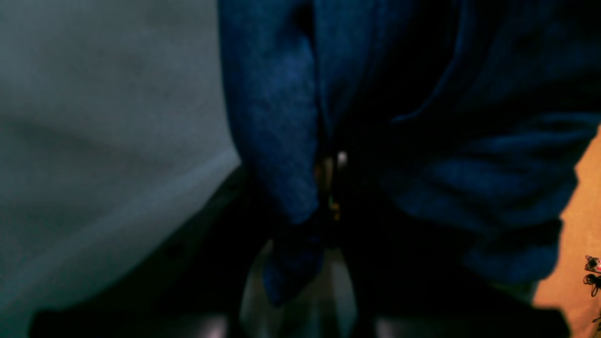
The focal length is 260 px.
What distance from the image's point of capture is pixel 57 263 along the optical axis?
121 millimetres

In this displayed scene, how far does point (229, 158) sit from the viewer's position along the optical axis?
0.134 m

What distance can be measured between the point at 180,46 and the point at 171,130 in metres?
0.043

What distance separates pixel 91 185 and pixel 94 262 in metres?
0.038

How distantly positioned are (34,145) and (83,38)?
2.22 inches

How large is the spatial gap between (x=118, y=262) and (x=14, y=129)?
0.261 feet

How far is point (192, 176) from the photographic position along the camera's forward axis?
131mm

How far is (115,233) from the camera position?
125 millimetres

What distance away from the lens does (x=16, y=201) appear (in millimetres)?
118

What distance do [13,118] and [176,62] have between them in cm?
7.9

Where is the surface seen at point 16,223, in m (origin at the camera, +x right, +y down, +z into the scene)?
(-0.137, 0.024, 0.118)

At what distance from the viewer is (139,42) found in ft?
0.415

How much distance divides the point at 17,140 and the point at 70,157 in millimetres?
25

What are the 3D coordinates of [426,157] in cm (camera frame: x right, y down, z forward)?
(6.0, -0.7, 12.6)

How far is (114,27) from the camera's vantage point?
12.4cm

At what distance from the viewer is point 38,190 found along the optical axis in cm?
12.0

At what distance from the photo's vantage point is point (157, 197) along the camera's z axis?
128 millimetres

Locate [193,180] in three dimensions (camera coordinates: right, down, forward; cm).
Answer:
(-5.7, 0.5, 13.1)
